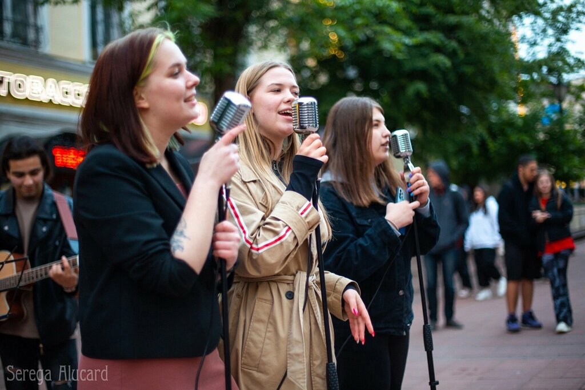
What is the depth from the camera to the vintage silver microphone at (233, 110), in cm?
205.1
